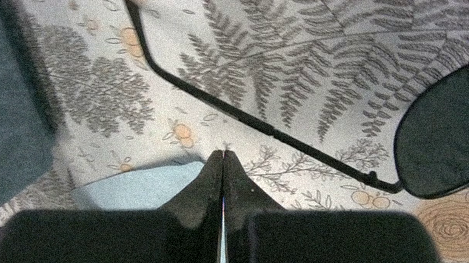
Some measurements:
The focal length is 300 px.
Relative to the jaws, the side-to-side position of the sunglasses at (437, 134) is 10 centimetres right.
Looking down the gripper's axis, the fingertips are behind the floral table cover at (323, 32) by 3 centimetres.
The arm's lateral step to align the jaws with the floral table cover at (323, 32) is 4 centimetres right.
